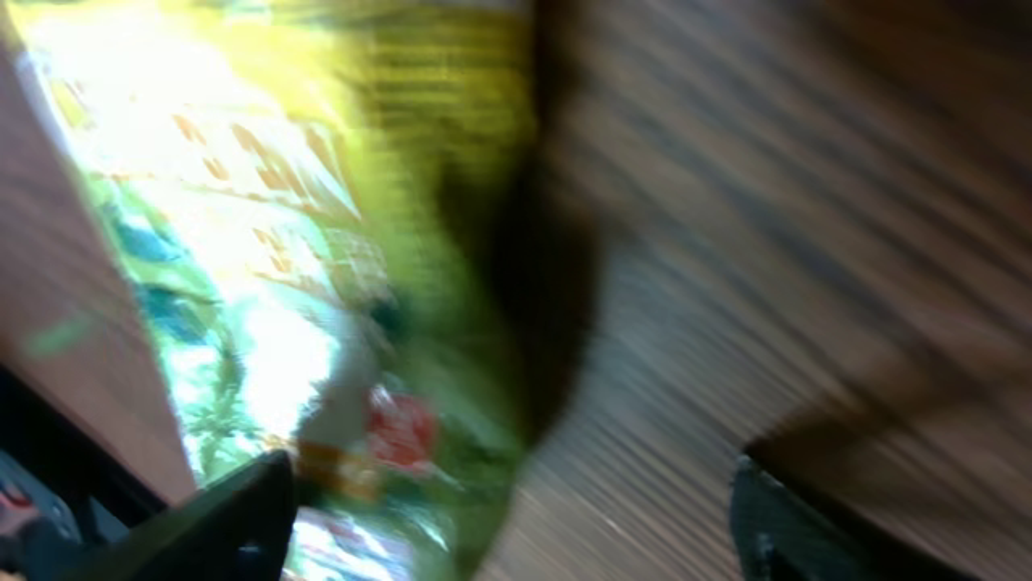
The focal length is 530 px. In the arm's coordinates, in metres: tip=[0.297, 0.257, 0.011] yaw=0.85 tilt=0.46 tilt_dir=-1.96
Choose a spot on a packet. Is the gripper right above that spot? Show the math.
Packet: at (292, 134)
Where the gripper would land: (510, 480)
Error right in the picture ≈ -0.027 m
Error up in the picture ≈ 0.061 m
Picture right, in the arm's axes = (cos(yaw), sin(yaw)) = (cos(0.85), sin(0.85)) = (0.660, 0.751)
Picture up, in the arm's axes = (-sin(yaw), cos(yaw)) = (-0.751, 0.660)
Move = error right * picture right + error up * picture up = -0.027 * (0.660, 0.751) + 0.061 * (-0.751, 0.660) = (-0.064, 0.020) m
Target = tip + move = (0.297, 0.257) + (-0.064, 0.020) = (0.233, 0.277) m
Distance to move = sqrt((-0.064)^2 + 0.020^2) = 0.067 m
Lined up (within 0.02 m)? 0.067 >= 0.02, so no
